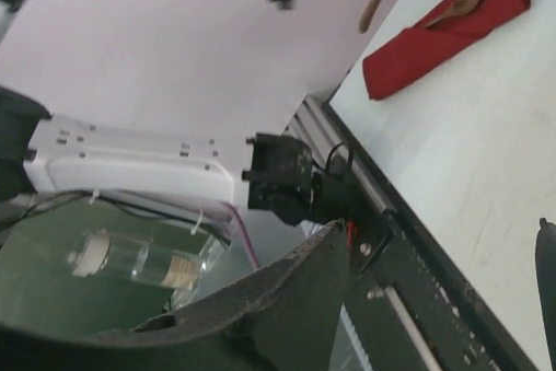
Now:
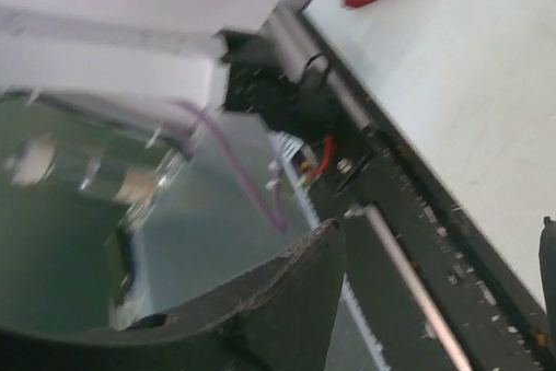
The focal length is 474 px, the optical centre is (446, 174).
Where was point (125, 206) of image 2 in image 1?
[170, 290]
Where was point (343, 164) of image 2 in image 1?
[364, 248]
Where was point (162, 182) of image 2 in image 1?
[204, 266]
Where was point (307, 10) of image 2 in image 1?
[330, 103]
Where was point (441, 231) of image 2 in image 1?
[455, 311]
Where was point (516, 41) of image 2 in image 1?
[515, 126]
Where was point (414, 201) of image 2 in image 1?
[429, 282]
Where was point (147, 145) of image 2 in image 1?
[192, 231]
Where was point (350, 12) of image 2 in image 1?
[374, 104]
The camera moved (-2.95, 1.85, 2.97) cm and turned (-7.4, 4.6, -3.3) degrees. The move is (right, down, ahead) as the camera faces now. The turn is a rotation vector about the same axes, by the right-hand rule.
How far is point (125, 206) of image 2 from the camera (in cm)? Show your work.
Same point in image 1: (170, 290)
Lens distortion: small
With the camera's turn undone = (170, 290) rotated by (7.4, -4.6, 3.3) degrees = (118, 214)
Shift in y = 214 - 206 = 8 px, too small to triangulate
Depth ≈ 89.9 cm
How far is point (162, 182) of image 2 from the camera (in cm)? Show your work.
Same point in image 1: (204, 266)
Lens distortion: small
With the camera's turn undone = (204, 266) rotated by (7.4, -4.6, 3.3) degrees = (155, 191)
Shift in y = 191 - 182 = 9 px, too small to triangulate
Depth ≈ 83.2 cm
